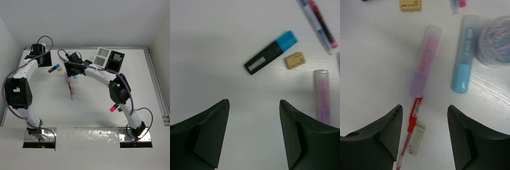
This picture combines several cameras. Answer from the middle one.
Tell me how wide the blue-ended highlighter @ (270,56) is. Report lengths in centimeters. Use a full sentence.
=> The blue-ended highlighter @ (270,56) has a width of 2.6 cm.
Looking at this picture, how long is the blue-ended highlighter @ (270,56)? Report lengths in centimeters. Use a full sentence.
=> The longest side of the blue-ended highlighter @ (270,56) is approximately 10.6 cm.
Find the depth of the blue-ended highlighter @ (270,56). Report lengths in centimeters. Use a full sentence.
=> From the viewpoint of this photo, the blue-ended highlighter @ (270,56) is 25.1 cm away.
